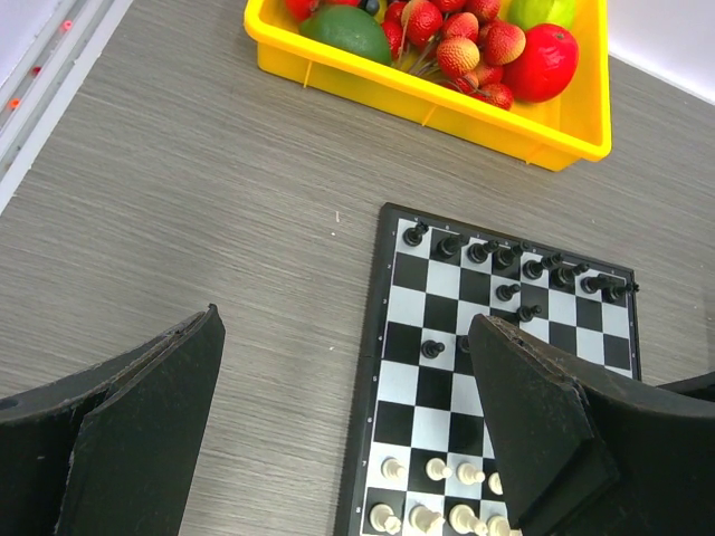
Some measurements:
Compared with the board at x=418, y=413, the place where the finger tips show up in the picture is higher.
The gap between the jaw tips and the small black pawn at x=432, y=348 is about 8.5 in.
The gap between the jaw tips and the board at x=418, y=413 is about 8.9 in.
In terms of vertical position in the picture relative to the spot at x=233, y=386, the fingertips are further up.
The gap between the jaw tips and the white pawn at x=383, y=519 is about 8.8 in.
